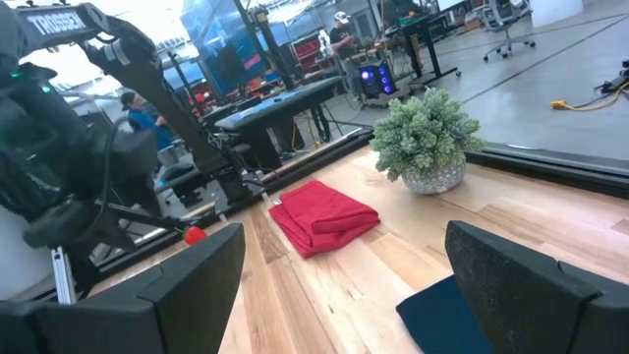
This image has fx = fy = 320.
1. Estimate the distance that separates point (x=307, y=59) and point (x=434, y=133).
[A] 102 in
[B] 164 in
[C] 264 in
[B]
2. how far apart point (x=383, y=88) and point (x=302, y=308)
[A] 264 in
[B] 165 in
[B]
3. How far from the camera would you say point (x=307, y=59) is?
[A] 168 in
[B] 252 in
[A]
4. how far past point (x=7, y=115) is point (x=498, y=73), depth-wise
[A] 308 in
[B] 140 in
[B]
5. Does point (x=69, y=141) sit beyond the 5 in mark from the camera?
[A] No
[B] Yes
[B]
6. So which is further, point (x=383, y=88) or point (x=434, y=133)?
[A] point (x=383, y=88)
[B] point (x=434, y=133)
[A]
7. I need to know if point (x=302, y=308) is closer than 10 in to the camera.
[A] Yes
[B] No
[B]
